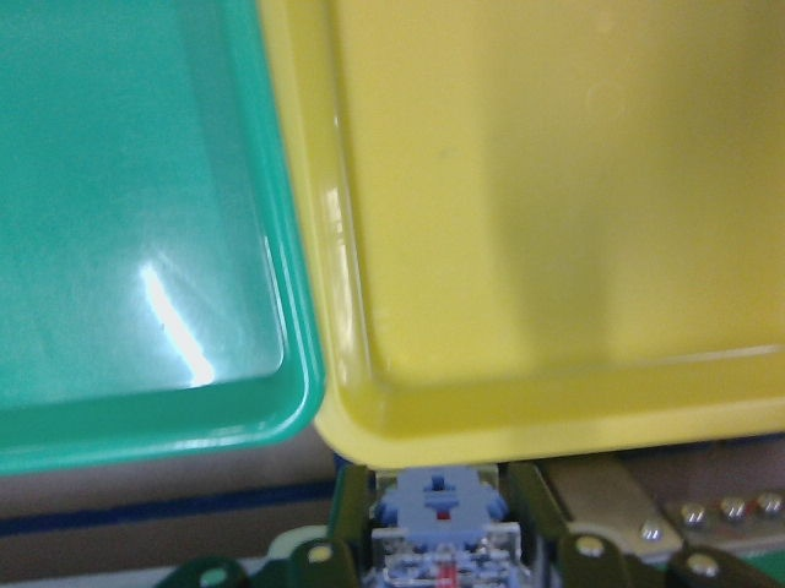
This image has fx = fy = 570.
Sliding the yellow tray near column 541, row 183 straight sideways out of the frame, which way is the longer trip, right or left?
a: right b: left

b

Where, right or left, would the yellow tray near column 541, row 183 be in a top-bottom flipped copy of the picture?
a: right b: left

a

If you had to point to where the green tray near column 160, row 337 isn't, would you point right or left of centre?
a: left b: right

b

